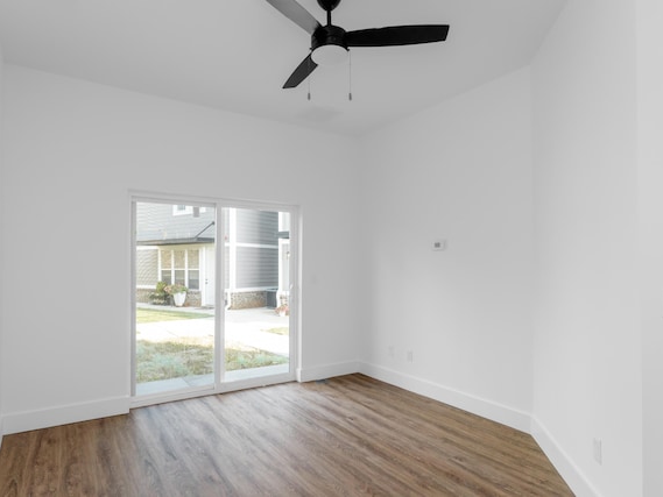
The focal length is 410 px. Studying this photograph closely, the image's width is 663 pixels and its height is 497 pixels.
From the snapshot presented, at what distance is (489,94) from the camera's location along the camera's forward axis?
380 cm

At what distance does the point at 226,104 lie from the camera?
422cm

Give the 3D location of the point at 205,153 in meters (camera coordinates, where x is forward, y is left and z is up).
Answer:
(4.26, 1.31, 0.99)

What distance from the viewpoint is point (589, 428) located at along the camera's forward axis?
246 cm

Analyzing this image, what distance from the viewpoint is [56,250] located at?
137 inches

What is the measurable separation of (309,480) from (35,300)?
105 inches

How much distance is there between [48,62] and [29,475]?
3.09 meters

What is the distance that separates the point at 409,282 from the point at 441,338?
2.30 feet

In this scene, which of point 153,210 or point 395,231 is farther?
point 395,231

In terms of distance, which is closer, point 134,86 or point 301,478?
point 301,478

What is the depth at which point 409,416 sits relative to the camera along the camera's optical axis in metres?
3.77

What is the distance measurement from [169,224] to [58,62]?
1642mm

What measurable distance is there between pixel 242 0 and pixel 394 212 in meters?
2.84

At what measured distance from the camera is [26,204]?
3.36 meters

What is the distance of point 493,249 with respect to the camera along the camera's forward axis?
12.3 feet

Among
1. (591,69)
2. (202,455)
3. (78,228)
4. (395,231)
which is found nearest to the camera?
(591,69)

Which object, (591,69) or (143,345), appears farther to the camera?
(143,345)

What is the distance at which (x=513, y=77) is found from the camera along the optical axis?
362 centimetres

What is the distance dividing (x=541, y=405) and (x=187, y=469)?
264 centimetres

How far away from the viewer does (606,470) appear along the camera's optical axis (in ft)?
7.34

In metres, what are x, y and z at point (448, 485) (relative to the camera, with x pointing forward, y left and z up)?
(2.60, -0.72, -1.48)

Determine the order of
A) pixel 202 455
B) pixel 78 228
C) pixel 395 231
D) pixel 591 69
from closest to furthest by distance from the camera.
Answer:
1. pixel 591 69
2. pixel 202 455
3. pixel 78 228
4. pixel 395 231

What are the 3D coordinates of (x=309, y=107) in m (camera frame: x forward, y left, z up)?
(4.36, 0.24, 1.49)
